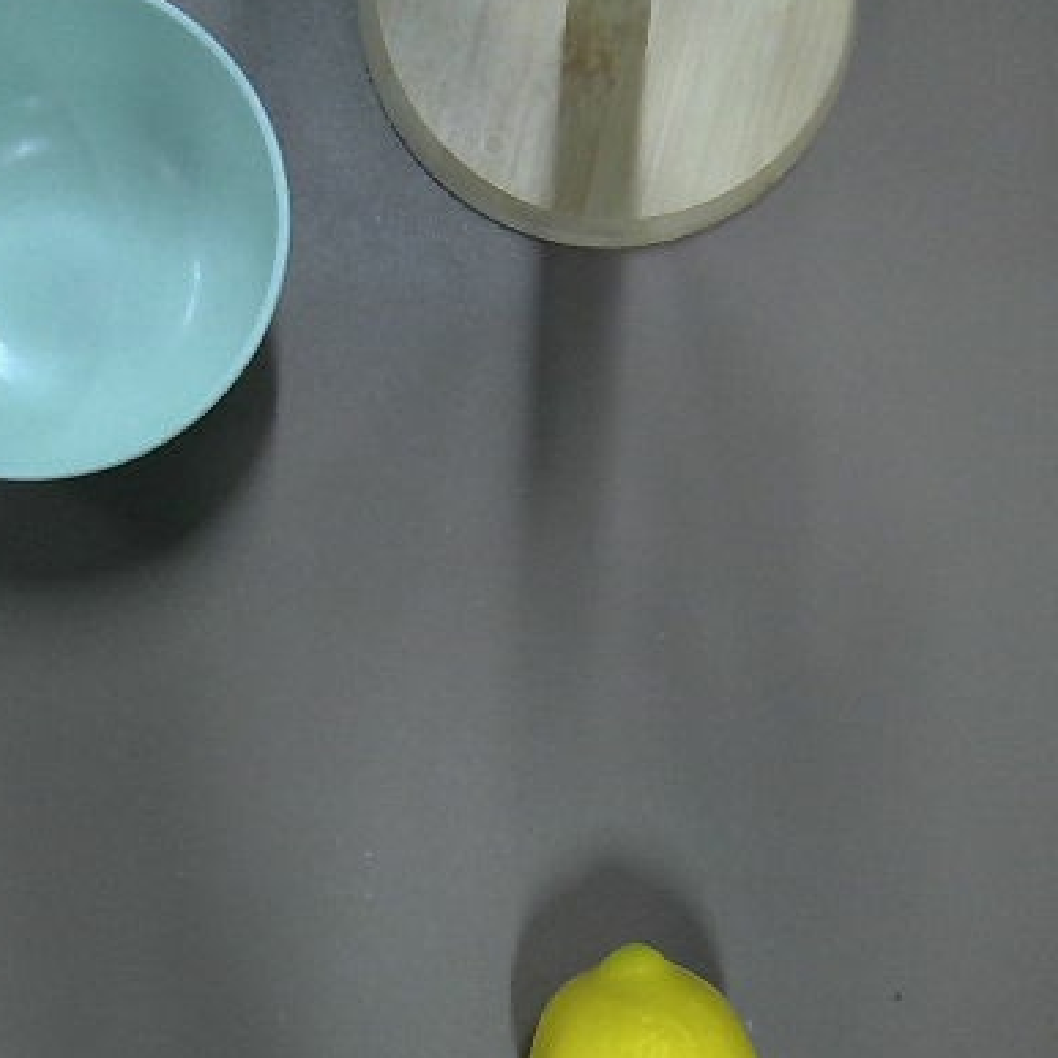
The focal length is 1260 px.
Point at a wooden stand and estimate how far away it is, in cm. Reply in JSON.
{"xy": [597, 110], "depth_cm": 37.5}
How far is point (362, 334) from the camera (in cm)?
38.3
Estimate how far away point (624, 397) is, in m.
0.384
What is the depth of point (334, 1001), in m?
0.377
